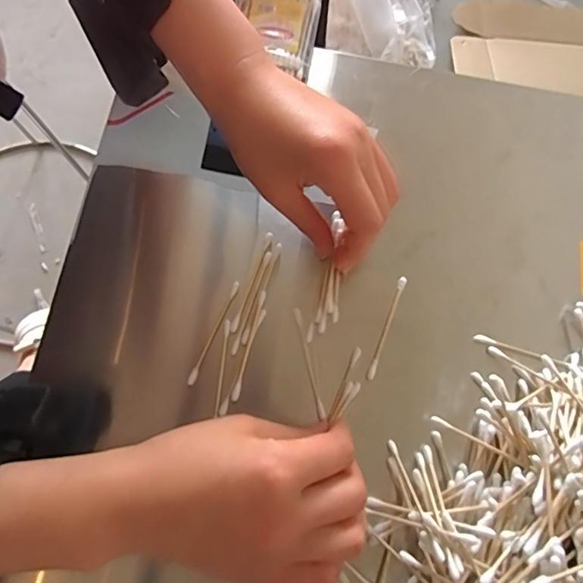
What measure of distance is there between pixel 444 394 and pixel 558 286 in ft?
0.368

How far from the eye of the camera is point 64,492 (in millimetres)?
222

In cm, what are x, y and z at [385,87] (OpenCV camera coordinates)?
(7.2, -15.6, 37.1)

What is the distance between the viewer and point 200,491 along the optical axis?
0.225 metres

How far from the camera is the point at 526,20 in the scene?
3.145 ft

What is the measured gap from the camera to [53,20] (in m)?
0.902

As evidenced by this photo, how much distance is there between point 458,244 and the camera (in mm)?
339

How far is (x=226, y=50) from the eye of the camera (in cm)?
27.1

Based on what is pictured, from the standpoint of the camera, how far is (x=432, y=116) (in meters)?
0.368

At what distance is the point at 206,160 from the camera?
0.344m

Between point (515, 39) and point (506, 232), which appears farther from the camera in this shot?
point (515, 39)

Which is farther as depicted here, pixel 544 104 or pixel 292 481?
pixel 544 104

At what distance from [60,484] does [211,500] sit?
7.0 centimetres

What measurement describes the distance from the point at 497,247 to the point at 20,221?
30.61 inches

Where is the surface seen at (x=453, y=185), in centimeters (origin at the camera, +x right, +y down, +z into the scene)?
(11.8, -7.7, 35.3)

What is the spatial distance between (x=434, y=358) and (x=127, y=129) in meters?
0.271

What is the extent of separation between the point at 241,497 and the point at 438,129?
29.2 centimetres

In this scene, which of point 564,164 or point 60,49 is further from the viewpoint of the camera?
point 60,49

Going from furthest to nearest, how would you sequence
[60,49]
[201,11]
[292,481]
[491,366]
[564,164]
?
1. [60,49]
2. [564,164]
3. [491,366]
4. [201,11]
5. [292,481]

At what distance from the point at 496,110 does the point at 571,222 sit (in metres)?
0.100

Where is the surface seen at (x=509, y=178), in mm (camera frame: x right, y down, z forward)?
(158, -82, 352)

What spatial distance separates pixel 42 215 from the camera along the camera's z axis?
32.33 inches

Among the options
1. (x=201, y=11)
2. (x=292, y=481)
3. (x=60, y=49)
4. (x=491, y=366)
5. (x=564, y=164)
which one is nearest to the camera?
(x=292, y=481)
